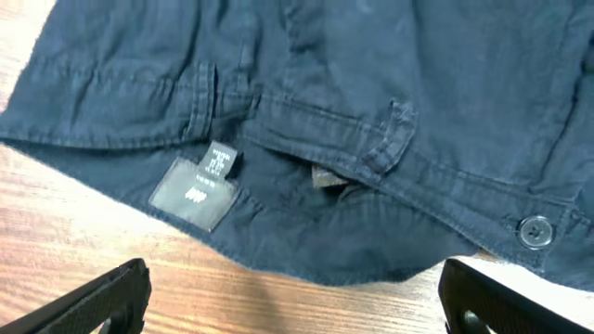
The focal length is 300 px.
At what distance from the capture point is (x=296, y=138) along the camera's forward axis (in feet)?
0.509

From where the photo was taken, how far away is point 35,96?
0.144m

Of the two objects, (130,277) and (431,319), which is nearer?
(130,277)

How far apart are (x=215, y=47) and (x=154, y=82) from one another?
0.037 meters

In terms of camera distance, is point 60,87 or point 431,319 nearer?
point 60,87

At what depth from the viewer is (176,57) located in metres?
0.158

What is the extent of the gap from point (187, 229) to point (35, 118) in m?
0.091

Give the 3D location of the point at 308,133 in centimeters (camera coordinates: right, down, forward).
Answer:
(0.5, -1.8, 15.5)

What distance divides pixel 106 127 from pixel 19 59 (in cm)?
7.4

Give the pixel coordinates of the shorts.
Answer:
(372, 83)

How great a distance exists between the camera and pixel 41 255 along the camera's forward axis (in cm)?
16.3

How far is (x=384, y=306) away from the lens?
0.189 m

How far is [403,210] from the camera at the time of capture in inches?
5.98

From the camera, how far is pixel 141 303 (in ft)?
0.298

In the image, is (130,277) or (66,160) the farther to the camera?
(66,160)

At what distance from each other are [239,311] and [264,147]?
97mm

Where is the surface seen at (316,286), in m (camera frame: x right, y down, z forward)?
(0.012, 0.072, 0.184)

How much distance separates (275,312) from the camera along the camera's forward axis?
17.9cm
